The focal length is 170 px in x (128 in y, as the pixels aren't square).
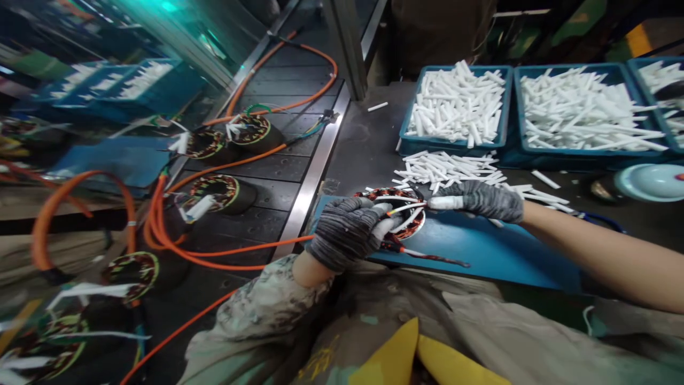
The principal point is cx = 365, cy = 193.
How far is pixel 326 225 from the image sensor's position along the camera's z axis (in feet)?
0.70

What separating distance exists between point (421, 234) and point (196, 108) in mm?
946

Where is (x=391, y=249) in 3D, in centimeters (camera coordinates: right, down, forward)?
(3.4, 9.8, 22.1)

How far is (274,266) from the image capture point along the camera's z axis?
228 mm

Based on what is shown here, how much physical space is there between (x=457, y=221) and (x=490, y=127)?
255 mm

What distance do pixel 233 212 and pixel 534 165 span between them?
0.74 meters

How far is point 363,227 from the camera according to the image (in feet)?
0.66

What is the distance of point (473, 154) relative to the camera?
35.2 centimetres

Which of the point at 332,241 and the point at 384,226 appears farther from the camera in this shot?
the point at 384,226

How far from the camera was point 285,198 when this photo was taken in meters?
0.43

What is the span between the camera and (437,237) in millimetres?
350

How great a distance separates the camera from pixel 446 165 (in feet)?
1.18

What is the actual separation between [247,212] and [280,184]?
12.6 centimetres

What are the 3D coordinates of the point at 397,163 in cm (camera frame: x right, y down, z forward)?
(8.0, -10.0, 41.9)

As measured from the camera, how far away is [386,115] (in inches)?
19.23

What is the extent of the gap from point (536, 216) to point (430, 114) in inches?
11.43

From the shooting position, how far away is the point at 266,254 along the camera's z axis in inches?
15.67

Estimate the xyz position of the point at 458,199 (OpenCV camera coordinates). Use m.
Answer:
(0.129, 0.011, 0.232)

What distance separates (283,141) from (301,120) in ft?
0.37
